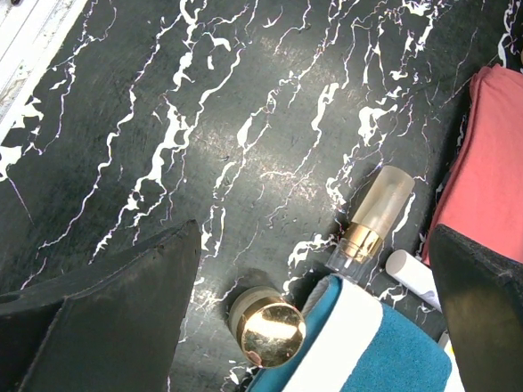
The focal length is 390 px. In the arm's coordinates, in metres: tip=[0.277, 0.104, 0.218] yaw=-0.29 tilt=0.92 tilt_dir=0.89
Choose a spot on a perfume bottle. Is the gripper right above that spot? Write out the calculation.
Perfume bottle: pixel (374, 217)
Where the gripper would land: (208, 192)
Offset right in the picture ≈ 0.150 m
Offset up in the picture ≈ -0.026 m
Picture right, in the arm's axes = (cos(yaw), sin(yaw)) = (cos(-0.29), sin(-0.29)) = (0.958, -0.286)
Picture up, in the arm's axes = (-sin(yaw), cos(yaw)) = (0.286, 0.958)
Move = offset right × picture right + offset up × picture up = 0.150 × (0.958, -0.286) + (-0.026) × (0.286, 0.958) = (0.136, -0.068) m
Target = tip + move = (0.277, 0.104) + (0.136, -0.068) = (0.413, 0.036) m
Distance to move = √(0.136² + (-0.068)²) = 0.152 m
Lined up (within 0.02 m)? 0.152 ≥ 0.02, so no
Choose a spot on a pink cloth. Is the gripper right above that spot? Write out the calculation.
Pink cloth: pixel (502, 174)
Where the gripper would land: (208, 192)
Offset right in the picture ≈ 0.337 m
Offset up in the picture ≈ 0.014 m
Picture right, in the arm's axes = (cos(yaw), sin(yaw)) = (cos(-0.29), sin(-0.29)) = (0.958, -0.286)
Picture up, in the arm's axes = (-sin(yaw), cos(yaw)) = (0.286, 0.958)
Move = offset right × picture right + offset up × picture up = 0.337 × (0.958, -0.286) + 0.014 × (0.286, 0.958) = (0.327, -0.083) m
Target = tip + move = (0.277, 0.104) + (0.327, -0.083) = (0.604, 0.021) m
Distance to move = √(0.327² + (-0.083)²) = 0.337 m
Lined up (within 0.02 m)? 0.337 ≥ 0.02, so no
